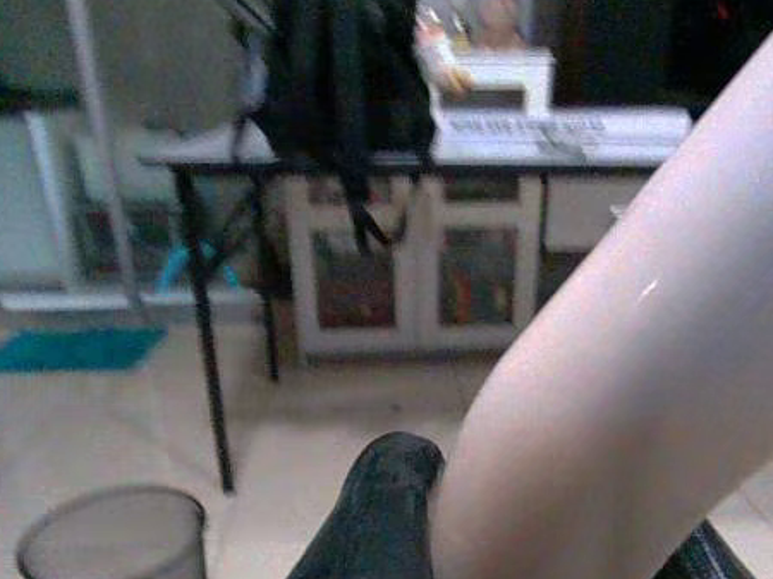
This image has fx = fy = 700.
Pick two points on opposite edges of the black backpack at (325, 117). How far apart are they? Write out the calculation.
Physical size ≈ 25.9 cm
Endpoints: (258, 126), (429, 104)
Size in pixels = √((429 − 258)² + (126 − 104)²) = 172 px
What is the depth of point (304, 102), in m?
0.974
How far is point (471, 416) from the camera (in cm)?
6.5
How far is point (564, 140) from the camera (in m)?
1.203
